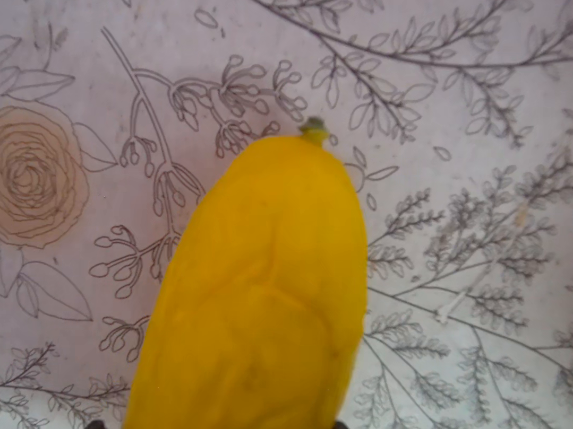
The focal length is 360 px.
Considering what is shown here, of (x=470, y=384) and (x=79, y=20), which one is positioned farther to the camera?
(x=470, y=384)

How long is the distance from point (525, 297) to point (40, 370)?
0.151 m

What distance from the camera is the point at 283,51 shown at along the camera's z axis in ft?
0.333

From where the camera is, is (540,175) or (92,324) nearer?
(92,324)

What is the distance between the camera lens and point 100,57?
0.091 meters

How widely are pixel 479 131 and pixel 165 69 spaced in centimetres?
9.0

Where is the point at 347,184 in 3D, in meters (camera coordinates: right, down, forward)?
(0.016, -0.007, 0.104)

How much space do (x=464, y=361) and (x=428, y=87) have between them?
7.9 centimetres

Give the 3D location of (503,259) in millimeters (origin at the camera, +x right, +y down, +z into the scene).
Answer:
(63, 13, 121)

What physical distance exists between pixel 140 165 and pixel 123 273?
3.0 cm

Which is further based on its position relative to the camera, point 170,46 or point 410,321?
point 410,321

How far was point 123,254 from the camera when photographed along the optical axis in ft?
0.321

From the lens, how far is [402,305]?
0.116 m

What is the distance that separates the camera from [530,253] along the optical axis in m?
0.122

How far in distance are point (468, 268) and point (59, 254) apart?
4.83 inches

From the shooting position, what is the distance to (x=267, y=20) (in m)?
0.100

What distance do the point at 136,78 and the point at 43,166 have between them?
35 millimetres

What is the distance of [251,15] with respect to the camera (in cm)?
9.9

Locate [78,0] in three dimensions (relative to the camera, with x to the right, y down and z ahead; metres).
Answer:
(-0.056, -0.053, 0.089)

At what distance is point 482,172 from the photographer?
0.116 metres

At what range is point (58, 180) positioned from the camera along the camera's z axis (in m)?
0.092
